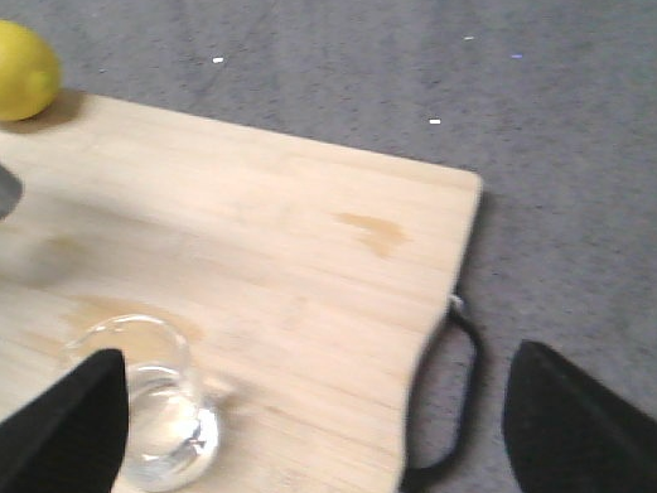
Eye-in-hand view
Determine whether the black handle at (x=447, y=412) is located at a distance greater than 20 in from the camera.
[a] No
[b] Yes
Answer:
a
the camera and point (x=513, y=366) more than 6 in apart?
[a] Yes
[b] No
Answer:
b
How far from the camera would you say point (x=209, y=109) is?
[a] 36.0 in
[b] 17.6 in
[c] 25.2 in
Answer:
b
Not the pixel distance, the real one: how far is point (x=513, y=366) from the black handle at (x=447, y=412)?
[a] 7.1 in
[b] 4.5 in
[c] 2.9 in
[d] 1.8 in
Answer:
a
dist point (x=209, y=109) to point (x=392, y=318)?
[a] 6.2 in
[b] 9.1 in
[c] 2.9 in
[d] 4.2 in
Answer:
b
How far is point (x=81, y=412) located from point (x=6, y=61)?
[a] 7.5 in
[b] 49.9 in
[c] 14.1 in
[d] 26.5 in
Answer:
c
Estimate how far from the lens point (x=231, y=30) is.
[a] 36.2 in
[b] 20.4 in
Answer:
b
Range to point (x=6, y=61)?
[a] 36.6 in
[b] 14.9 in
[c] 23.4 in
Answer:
b
